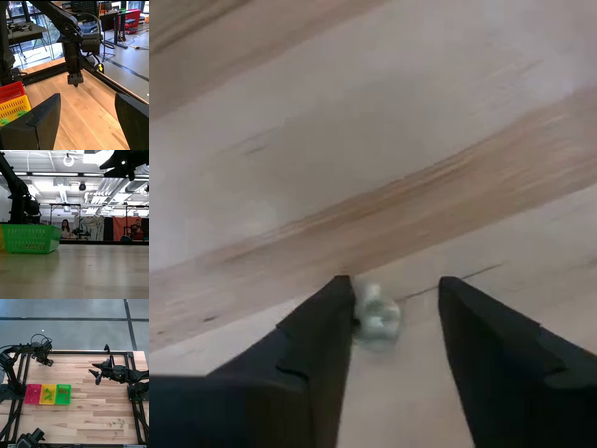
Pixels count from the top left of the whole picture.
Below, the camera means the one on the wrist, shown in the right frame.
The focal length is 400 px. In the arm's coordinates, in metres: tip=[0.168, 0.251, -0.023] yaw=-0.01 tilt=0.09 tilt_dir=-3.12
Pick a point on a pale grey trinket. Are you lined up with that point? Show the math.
Pale grey trinket: pixel (376, 315)
Spot straight below the gripper: (404, 297)
Offset right in the image ~ -0.007 m
Offset up in the image ~ 0.003 m
Image right, in the arm's axes = (cos(yaw), sin(yaw)) = (cos(-0.01), sin(-0.01)) = (1.000, -0.010)
Image up, in the arm's axes = (-sin(yaw), cos(yaw)) = (0.010, 1.000)
Move = offset right * image right + offset up * image up = -0.007 * (1.000, -0.010) + 0.003 * (0.010, 1.000) = (-0.007, 0.003) m
Goal = tip + move = (0.168, 0.251) + (-0.007, 0.003) = (0.161, 0.254) m
Length of the move = sqrt((-0.007)**2 + 0.003**2) = 0.008 m
Lined up (within 0.02 m)? 0.008 < 0.02, so yes
